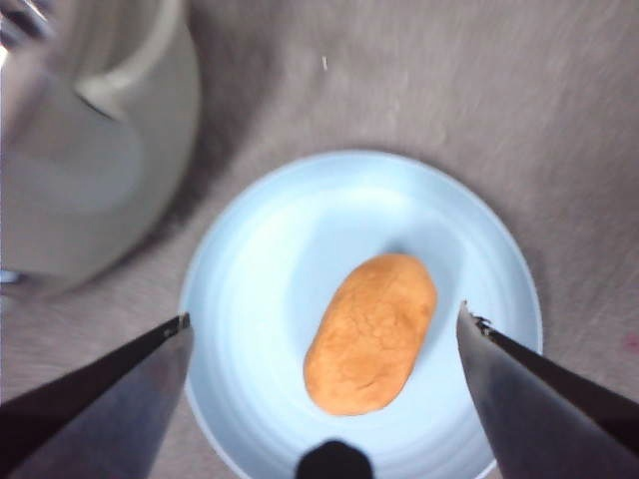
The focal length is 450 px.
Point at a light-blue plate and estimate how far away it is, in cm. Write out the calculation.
Pixel: (270, 266)
Edges: (191, 314), (539, 314)
Size in the image = 539 - 191 = 348 px
Real size ~ 19.6 cm
Depth = focal length * real size / size in the image = 450 * 19.6 / 348 = 25.3 cm
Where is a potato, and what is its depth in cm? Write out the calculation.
Pixel: (371, 333)
Edges: (336, 414), (406, 255)
Size in the image = sqrt((406 - 336)**2 + (414 - 255)**2) = 174 px
Real size ~ 8.6 cm
Depth = focal length * real size / size in the image = 450 * 8.6 / 174 = 22.2 cm
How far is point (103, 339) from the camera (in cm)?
29.3
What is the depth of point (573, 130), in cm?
27.8
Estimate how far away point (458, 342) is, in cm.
13.1
